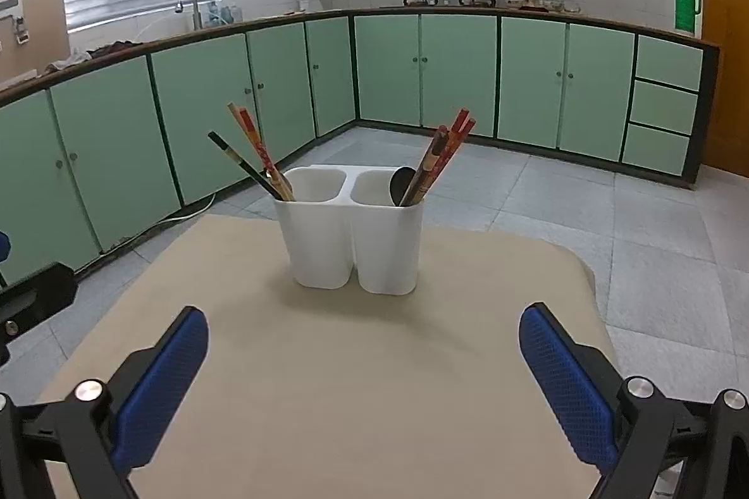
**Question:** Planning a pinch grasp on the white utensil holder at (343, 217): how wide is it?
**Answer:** Approximately 5.7 inches.

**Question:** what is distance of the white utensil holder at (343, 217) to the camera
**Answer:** About 14.9 inches from the camera.

